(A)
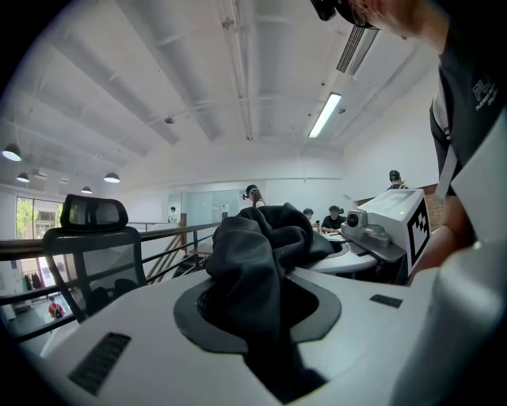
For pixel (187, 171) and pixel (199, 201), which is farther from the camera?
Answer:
pixel (199, 201)
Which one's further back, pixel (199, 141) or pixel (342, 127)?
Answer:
pixel (199, 141)
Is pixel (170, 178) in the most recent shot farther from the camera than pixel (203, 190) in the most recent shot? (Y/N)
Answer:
N
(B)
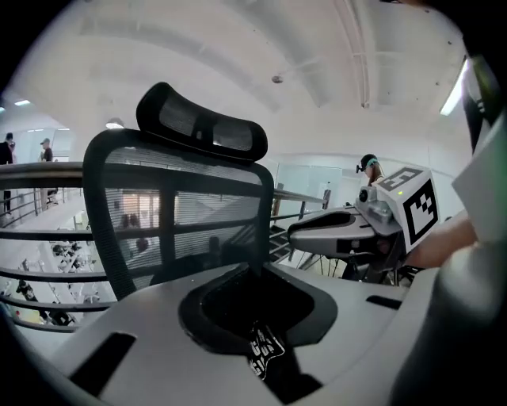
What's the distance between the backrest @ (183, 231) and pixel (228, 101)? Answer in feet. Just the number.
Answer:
13.4
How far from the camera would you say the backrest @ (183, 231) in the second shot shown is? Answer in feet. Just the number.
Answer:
0.9
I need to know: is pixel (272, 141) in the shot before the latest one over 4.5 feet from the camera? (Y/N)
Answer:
Y
